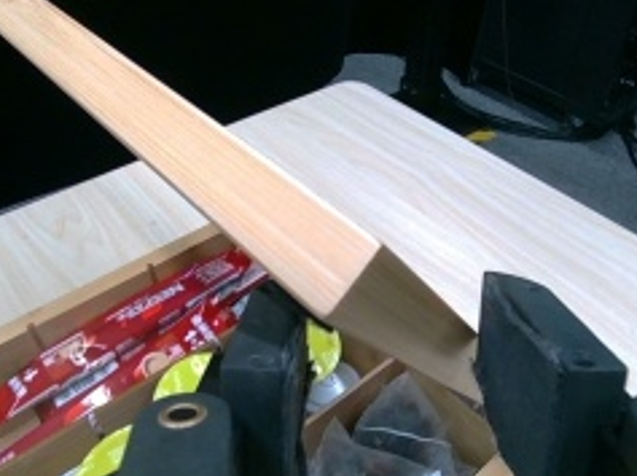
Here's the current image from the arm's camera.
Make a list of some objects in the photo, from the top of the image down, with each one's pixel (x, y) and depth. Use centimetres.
1. yellow coffee capsule: [323, 345]; 30.4 cm
2. yellow coffee capsule: [181, 377]; 28.4 cm

